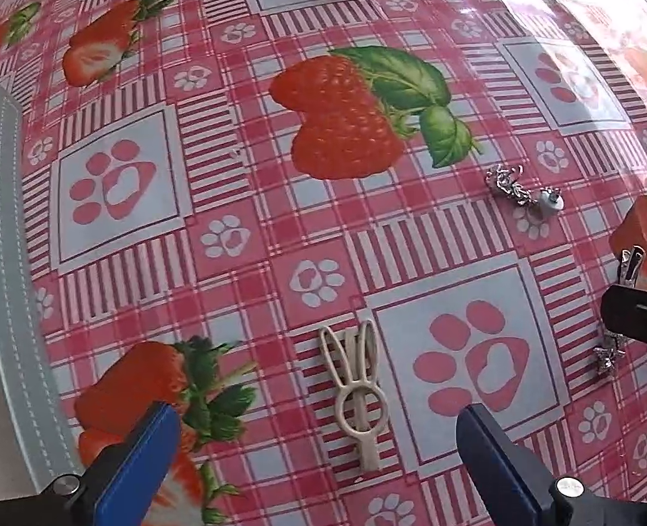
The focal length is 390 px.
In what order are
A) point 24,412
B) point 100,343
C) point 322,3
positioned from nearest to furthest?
point 24,412
point 100,343
point 322,3

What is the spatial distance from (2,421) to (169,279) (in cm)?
11.3

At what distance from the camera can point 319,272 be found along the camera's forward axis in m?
0.146

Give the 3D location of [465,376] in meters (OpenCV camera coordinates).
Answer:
(0.054, 0.042, 0.135)

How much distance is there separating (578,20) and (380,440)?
0.310 meters

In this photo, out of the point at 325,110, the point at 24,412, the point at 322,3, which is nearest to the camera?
the point at 24,412

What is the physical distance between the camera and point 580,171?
0.159 m

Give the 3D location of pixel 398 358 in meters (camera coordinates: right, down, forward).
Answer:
(0.028, 0.035, 0.137)

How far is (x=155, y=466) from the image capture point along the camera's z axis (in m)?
0.085

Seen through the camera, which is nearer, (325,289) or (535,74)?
(325,289)

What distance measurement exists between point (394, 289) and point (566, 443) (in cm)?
10.0

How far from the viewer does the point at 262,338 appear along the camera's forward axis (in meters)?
0.139

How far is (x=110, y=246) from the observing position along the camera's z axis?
15.1 centimetres

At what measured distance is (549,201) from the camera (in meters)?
0.147

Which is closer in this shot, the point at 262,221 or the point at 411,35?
the point at 262,221

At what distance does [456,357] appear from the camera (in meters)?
0.137

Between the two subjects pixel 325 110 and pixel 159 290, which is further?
pixel 325 110

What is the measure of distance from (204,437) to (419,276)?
102mm

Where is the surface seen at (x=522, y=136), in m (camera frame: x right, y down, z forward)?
(0.097, -0.064, 0.164)

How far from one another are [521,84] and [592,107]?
0.160ft

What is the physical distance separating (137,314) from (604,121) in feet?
0.859

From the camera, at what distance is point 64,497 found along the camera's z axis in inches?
2.30

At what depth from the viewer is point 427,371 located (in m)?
0.136
